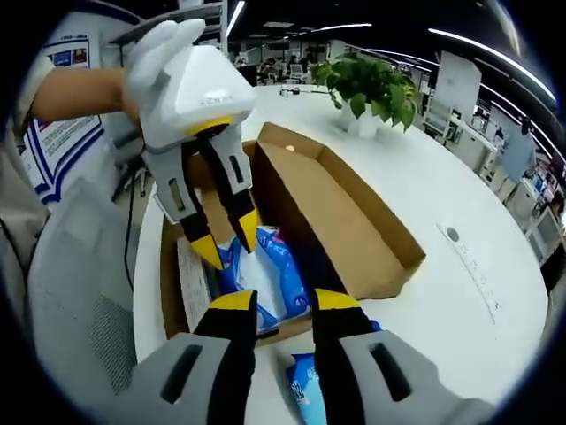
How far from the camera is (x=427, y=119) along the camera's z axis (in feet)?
6.695

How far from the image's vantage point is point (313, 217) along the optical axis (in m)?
0.197

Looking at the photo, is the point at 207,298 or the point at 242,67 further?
the point at 242,67

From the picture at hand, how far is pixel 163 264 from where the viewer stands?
15.0 centimetres

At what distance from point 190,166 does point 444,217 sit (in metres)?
0.540

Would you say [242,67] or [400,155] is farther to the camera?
[242,67]

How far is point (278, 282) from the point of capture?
0.597 ft

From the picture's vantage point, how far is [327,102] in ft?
3.005

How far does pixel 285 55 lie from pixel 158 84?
6569 mm

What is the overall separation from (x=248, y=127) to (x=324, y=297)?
0.625 m

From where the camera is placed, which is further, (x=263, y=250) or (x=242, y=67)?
(x=242, y=67)

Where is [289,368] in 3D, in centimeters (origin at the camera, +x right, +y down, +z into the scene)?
(0.6, 17.3, 14.7)

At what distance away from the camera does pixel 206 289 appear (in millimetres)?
158

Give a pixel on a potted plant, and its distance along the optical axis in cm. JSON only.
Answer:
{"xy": [371, 88], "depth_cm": 40.9}

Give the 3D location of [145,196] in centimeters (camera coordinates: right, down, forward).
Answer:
(-137.3, -13.2, 148.1)

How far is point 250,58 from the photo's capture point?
4403 mm

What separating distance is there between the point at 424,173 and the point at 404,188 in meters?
0.148

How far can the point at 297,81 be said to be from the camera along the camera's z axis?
4531mm

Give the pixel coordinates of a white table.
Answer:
[496, 291]
